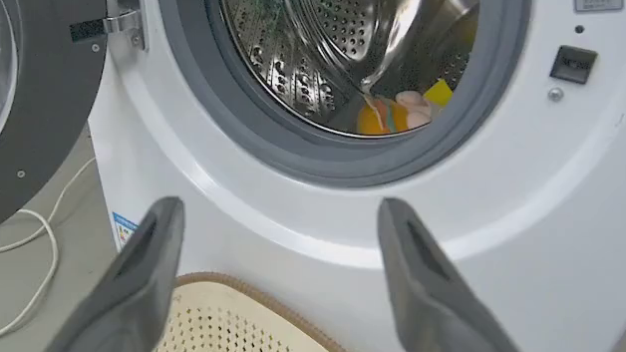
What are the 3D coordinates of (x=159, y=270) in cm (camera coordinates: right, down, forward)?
(-2.9, 1.8, 8.8)

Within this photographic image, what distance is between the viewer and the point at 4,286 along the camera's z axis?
0.752 metres

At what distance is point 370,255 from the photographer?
48.4 centimetres

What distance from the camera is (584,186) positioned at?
342 millimetres

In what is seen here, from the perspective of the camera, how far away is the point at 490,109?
0.374m

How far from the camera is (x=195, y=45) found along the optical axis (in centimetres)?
50.3

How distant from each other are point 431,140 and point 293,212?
0.589 ft

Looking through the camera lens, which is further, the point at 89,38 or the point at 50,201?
the point at 50,201

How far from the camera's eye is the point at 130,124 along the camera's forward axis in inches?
22.67

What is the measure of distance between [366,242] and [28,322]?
0.552 meters

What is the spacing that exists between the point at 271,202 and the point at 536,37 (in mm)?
303

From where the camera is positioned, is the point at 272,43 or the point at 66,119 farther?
the point at 272,43

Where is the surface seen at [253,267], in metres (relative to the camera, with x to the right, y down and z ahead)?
(-0.072, 0.110, 0.580)

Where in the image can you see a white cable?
(21, 317)

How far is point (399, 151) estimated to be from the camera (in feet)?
1.397

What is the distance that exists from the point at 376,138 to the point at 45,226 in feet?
2.246

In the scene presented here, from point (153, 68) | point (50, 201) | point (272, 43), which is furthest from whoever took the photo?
point (50, 201)

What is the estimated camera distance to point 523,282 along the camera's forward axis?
0.400m
